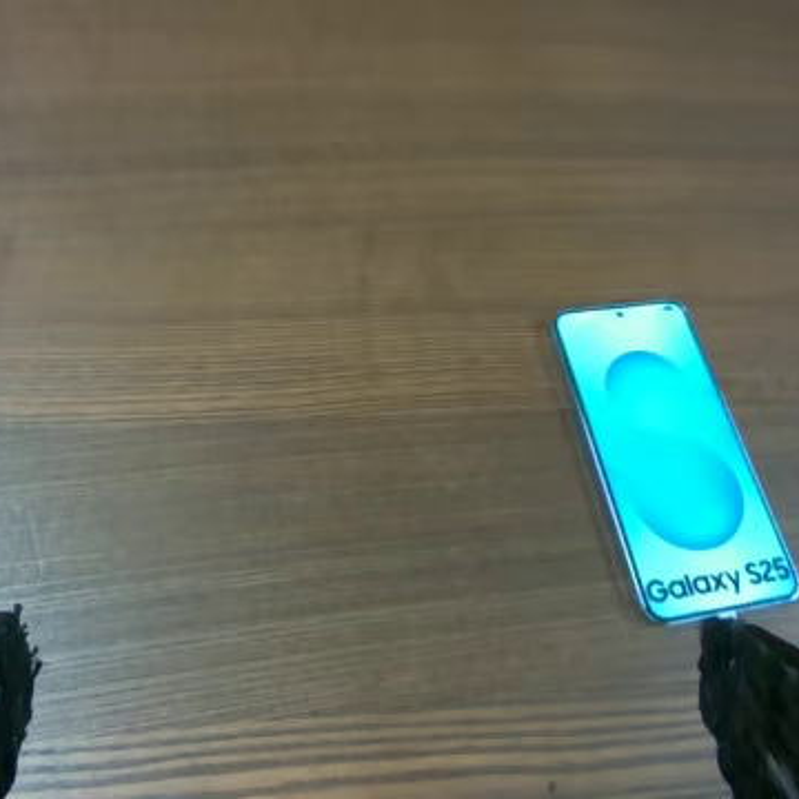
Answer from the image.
For alignment with the phone, the direction of travel is right.
Looking down the gripper's axis, the fingertips are behind the phone by 18.5 centimetres.
